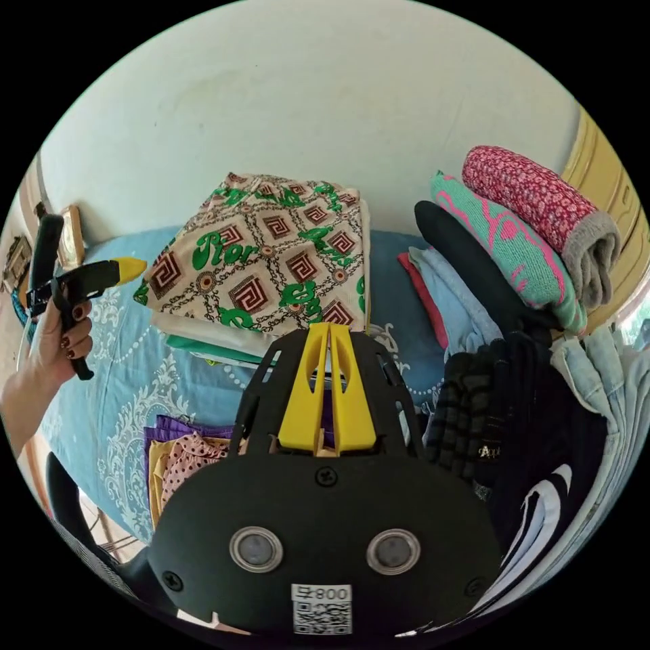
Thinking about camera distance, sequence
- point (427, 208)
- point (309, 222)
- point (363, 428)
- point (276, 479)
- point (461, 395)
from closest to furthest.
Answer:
point (276, 479) < point (363, 428) < point (461, 395) < point (309, 222) < point (427, 208)

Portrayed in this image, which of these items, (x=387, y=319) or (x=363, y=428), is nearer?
(x=363, y=428)

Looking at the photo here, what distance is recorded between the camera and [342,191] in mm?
492

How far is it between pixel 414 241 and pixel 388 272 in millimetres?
249

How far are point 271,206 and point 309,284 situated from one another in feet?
0.752

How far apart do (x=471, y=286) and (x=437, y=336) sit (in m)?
0.195

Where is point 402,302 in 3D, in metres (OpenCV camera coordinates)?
(0.243, -0.090, 0.585)

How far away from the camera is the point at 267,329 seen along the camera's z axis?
0.305 metres

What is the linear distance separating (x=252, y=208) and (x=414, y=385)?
0.595 meters

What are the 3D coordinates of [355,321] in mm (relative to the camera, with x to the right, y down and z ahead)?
(52, -16, 345)

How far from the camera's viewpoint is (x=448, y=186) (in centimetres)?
39.0

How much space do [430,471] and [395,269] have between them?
68.9 centimetres

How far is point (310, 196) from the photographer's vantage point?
0.455 m

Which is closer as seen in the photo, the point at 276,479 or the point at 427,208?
the point at 276,479

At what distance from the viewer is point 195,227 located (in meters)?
0.305

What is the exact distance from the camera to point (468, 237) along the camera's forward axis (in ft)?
1.226

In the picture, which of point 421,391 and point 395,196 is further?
point 395,196

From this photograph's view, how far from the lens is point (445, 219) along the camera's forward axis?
441mm

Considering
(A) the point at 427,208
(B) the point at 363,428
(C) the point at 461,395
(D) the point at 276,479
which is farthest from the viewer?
(A) the point at 427,208

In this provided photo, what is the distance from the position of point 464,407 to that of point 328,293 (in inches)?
12.07

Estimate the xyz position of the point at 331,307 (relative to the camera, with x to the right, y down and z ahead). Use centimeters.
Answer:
(0.7, -4.4, 34.8)

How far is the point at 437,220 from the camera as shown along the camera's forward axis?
0.469 meters

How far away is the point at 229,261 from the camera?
1.017ft
